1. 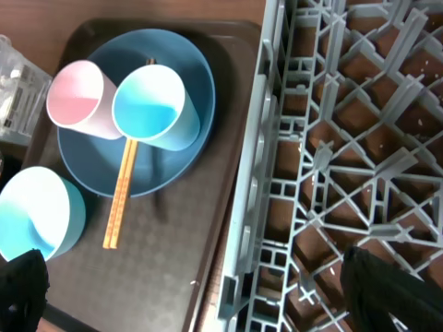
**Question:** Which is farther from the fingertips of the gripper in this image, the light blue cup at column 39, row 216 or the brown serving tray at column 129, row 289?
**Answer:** the light blue cup

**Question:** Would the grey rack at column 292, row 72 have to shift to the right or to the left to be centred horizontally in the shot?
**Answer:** left

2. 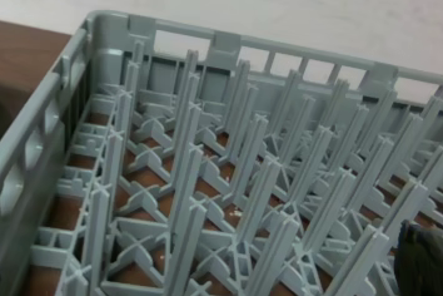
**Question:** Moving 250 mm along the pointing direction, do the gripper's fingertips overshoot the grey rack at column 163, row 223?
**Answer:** yep

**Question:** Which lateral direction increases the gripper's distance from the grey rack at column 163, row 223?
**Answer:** right

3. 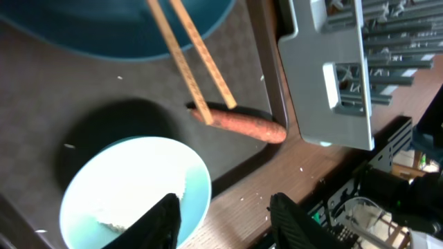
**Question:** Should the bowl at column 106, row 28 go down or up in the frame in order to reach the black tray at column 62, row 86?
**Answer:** down

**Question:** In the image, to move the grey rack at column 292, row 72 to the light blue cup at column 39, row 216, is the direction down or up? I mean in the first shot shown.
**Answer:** down

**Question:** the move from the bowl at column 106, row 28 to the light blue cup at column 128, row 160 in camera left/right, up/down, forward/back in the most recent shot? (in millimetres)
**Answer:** 6 mm right, then 111 mm down, then 28 mm forward

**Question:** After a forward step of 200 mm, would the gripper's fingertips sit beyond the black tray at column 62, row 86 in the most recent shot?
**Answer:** yep

